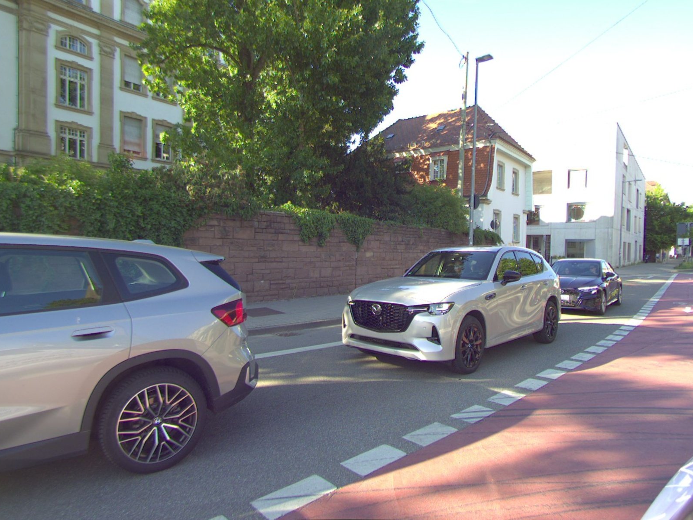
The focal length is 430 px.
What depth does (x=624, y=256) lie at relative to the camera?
149 feet

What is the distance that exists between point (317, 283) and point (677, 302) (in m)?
10.8

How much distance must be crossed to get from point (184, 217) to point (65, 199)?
234 centimetres

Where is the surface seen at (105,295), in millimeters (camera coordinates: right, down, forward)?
(-1626, 231, 2917)

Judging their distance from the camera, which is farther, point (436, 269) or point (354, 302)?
point (436, 269)

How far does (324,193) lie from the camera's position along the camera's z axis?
16.2 m

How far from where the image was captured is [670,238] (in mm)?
64006

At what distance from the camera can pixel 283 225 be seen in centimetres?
1208

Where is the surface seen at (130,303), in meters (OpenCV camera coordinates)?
(-1.49, 0.29, 2.99)

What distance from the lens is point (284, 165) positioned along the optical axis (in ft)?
48.0

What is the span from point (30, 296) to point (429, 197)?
17841 millimetres

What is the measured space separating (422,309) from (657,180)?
3513 inches

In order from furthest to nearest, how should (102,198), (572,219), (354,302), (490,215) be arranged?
(572,219), (490,215), (102,198), (354,302)

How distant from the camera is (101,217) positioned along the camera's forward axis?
8926mm

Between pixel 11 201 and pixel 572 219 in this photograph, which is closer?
pixel 11 201

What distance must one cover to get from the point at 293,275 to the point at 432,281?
279 inches

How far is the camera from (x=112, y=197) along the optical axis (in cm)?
905

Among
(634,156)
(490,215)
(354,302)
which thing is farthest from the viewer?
(634,156)

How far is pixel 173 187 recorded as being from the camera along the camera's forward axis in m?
9.69

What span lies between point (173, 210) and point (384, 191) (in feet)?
32.9

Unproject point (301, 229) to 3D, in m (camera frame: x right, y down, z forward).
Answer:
(-1.31, -0.85, 12.51)

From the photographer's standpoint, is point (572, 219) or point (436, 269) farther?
point (572, 219)

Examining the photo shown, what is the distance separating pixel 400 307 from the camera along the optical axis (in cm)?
582
